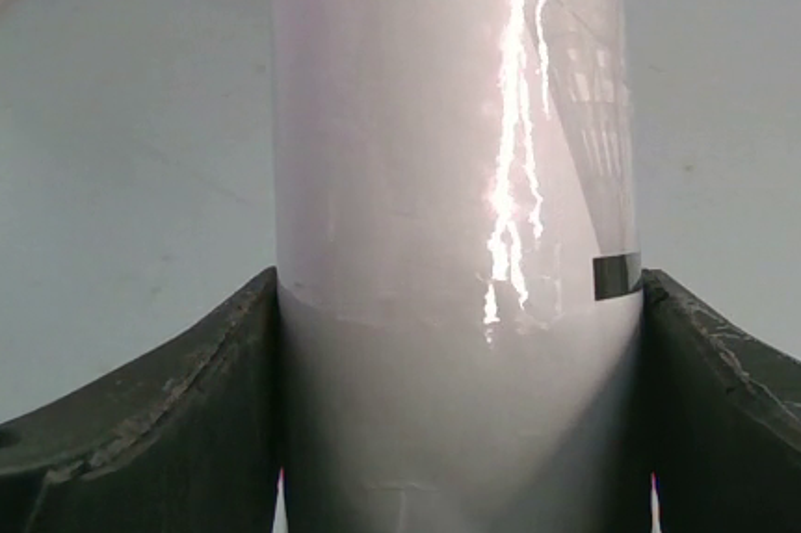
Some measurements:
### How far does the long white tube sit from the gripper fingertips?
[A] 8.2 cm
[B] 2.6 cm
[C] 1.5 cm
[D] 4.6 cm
[D]

